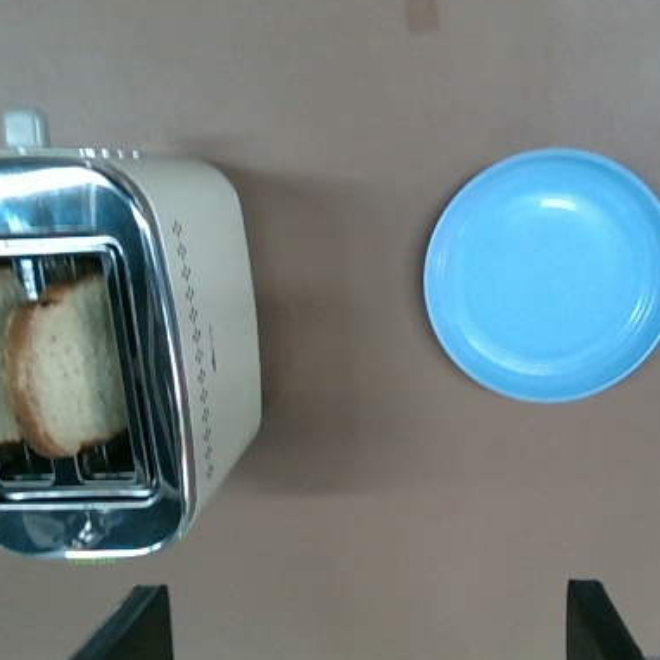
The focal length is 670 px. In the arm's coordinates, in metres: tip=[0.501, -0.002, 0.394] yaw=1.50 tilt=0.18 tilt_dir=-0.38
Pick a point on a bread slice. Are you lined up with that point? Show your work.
Bread slice: pixel (61, 360)
Where the gripper would land: (428, 296)
Gap right in the picture ≈ -0.198 m
Gap up in the picture ≈ -0.001 m
Picture right, in the arm's axes = (cos(yaw), sin(yaw)) = (cos(1.50), sin(1.50)) = (0.071, 0.997)
Picture up, in the arm's axes = (-sin(yaw), cos(yaw)) = (-0.997, 0.071)
Move = gap right × picture right + gap up × picture up = -0.198 × (0.071, 0.997) + (-0.001) × (-0.997, 0.071) = (-0.013, -0.197) m
Target = tip + move = (0.501, -0.002) + (-0.013, -0.197) = (0.488, -0.199) m
Distance to move = √((-0.013)² + (-0.197)²) = 0.197 m
Lined up (within 0.02 m)? 0.197 ≥ 0.02, so no
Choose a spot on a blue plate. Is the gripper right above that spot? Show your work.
Blue plate: pixel (553, 270)
Where the gripper would land: (428, 296)
Gap right in the picture ≈ 0.100 m
Gap up in the picture ≈ 0.017 m
Picture right, in the arm's axes = (cos(yaw), sin(yaw)) = (cos(1.50), sin(1.50)) = (0.071, 0.997)
Picture up, in the arm's axes = (-sin(yaw), cos(yaw)) = (-0.997, 0.071)
Move = gap right × picture right + gap up × picture up = 0.100 × (0.071, 0.997) + 0.017 × (-0.997, 0.071) = (-0.010, 0.101) m
Target = tip + move = (0.501, -0.002) + (-0.010, 0.101) = (0.491, 0.099) m
Distance to move = √((-0.010)² + 0.101²) = 0.101 m
Lined up (within 0.02 m)? 0.101 ≥ 0.02, so no
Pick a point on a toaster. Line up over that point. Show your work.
Toaster: pixel (151, 222)
Where the gripper would land: (428, 296)
Gap right in the picture ≈ -0.149 m
Gap up in the picture ≈ 0.073 m
Picture right, in the arm's axes = (cos(yaw), sin(yaw)) = (cos(1.50), sin(1.50)) = (0.071, 0.997)
Picture up, in the arm's axes = (-sin(yaw), cos(yaw)) = (-0.997, 0.071)
Move = gap right × picture right + gap up × picture up = -0.149 × (0.071, 0.997) + 0.073 × (-0.997, 0.071) = (-0.083, -0.143) m
Target = tip + move = (0.501, -0.002) + (-0.083, -0.143) = (0.418, -0.145) m
Distance to move = √((-0.083)² + (-0.143)²) = 0.165 m
Lined up before moving (within 0.02 m)? 0.165 ≥ 0.02, so no
